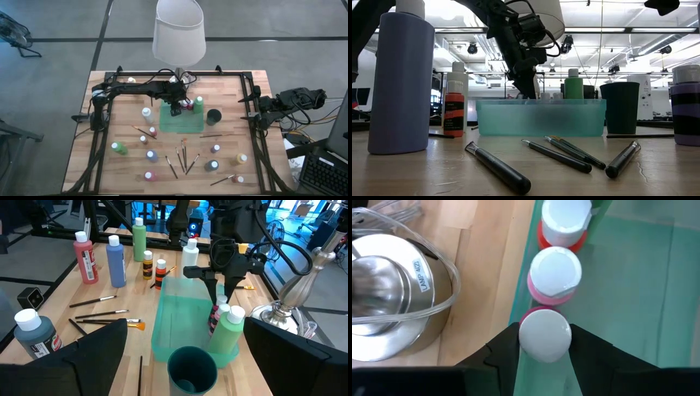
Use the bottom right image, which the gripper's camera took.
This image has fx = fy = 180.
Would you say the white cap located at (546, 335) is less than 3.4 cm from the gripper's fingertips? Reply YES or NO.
YES
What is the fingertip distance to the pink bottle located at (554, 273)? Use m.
The pink bottle located at (554, 273) is 0.038 m away.
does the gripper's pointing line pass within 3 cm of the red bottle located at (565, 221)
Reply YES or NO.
NO
